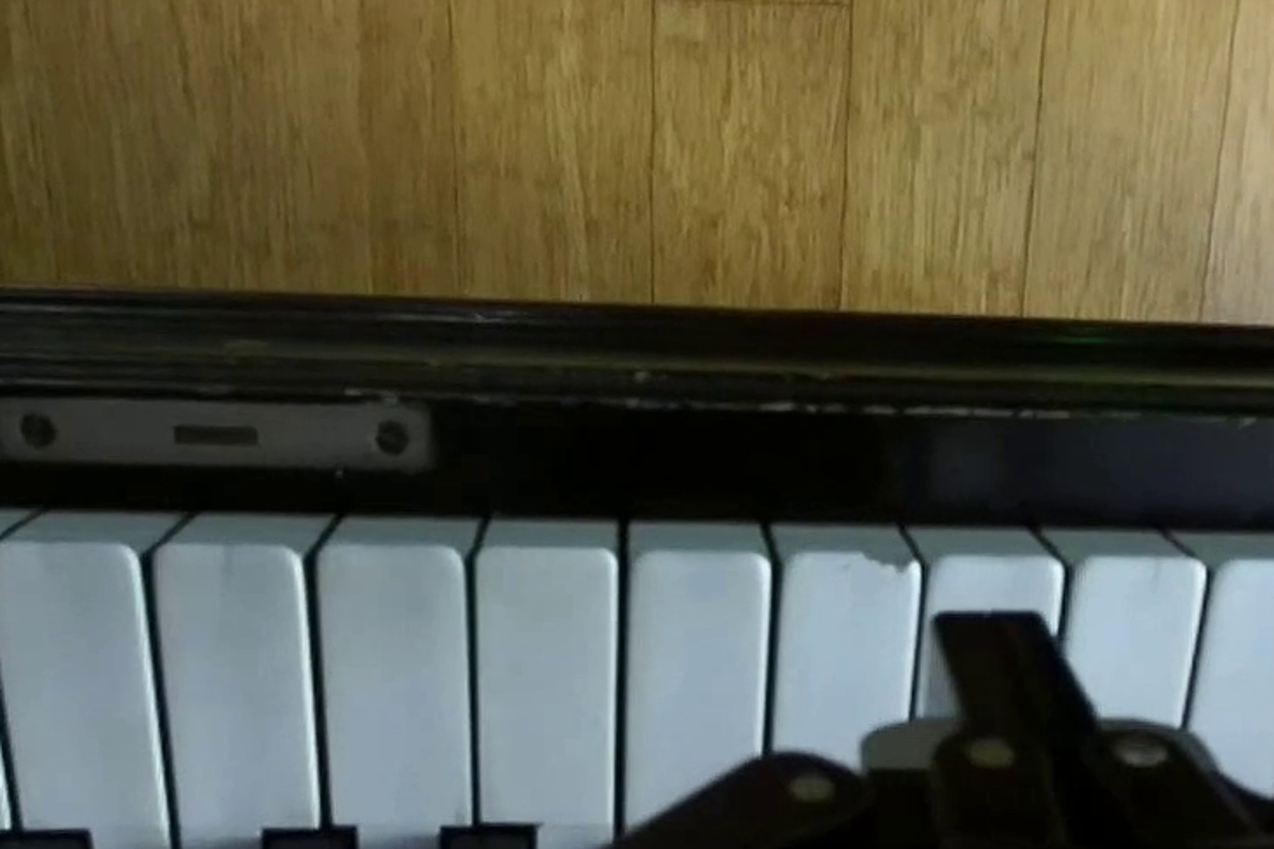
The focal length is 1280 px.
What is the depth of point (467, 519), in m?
0.213
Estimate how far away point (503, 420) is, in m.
0.209
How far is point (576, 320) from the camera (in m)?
0.245
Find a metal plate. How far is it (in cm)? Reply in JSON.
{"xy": [214, 434], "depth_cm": 20.5}
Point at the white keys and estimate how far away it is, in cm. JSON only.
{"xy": [695, 674], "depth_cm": 20.4}
